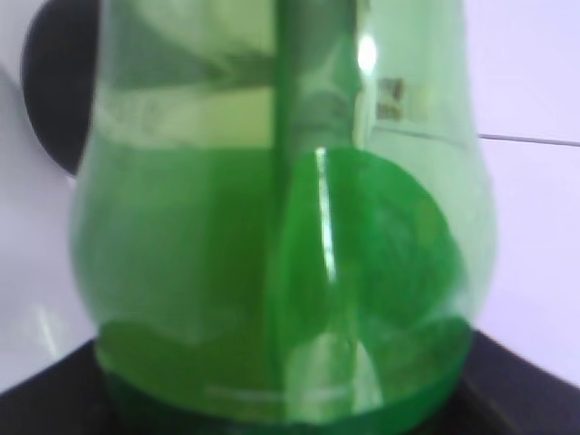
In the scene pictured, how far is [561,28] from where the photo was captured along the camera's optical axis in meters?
0.295

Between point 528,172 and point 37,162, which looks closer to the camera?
point 37,162

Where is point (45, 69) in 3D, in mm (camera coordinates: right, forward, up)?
(-81, 148, 44)

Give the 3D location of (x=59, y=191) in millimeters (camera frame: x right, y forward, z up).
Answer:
(-86, 165, 3)

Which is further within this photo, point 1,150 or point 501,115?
point 501,115

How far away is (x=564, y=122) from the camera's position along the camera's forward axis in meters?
0.299

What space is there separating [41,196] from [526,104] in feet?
0.969

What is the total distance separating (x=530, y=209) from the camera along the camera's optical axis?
302 mm

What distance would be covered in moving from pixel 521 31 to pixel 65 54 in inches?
11.13

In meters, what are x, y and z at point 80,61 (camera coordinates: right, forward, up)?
(-0.075, 0.159, 0.050)

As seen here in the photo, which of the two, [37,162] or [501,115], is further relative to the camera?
[501,115]

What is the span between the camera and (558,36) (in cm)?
29.5

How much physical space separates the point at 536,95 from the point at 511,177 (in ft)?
0.188

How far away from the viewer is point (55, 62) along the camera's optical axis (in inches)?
5.94

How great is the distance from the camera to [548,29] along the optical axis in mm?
297

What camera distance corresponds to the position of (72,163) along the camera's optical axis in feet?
0.533

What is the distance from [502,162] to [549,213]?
45mm

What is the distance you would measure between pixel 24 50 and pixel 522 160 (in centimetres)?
29.1

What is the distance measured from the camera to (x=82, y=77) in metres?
0.161

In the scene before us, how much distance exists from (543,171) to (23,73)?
0.300 m

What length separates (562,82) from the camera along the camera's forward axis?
11.79 inches
